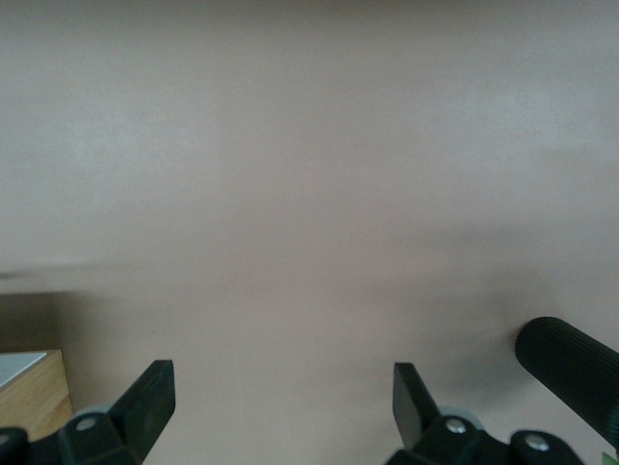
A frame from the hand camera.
the box at (34, 392) z-depth (centimetres): 51
measured distance the box at (34, 392) to point (173, 183) (centimetres): 34
distant one of point (285, 380), the black ribbed cylinder at (570, 373): point (285, 380)
point (495, 48) depth estimate (centimetres): 51
deeper of point (215, 22) and point (506, 365): point (506, 365)
depth to point (173, 183) (centimetres): 53
